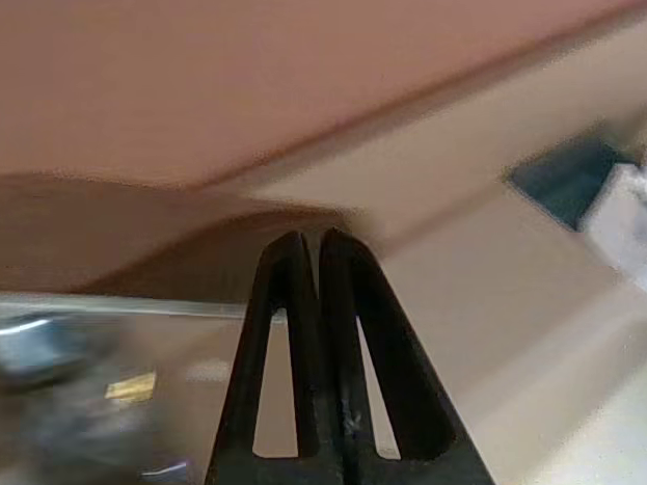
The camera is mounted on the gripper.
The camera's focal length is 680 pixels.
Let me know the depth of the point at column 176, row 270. The point at column 176, row 270 sits about 0.294 m away.
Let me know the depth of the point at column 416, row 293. The point at column 416, row 293 sits about 0.369 m away.
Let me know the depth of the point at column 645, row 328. The point at column 645, row 328 sits about 0.374 m away.
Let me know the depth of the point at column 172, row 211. The point at column 172, row 211 sits about 0.273 m away.
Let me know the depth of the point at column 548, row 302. The point at column 548, row 302 sits about 0.374 m away.
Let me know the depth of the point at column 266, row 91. The point at column 266, row 91 sits about 0.269 m away.
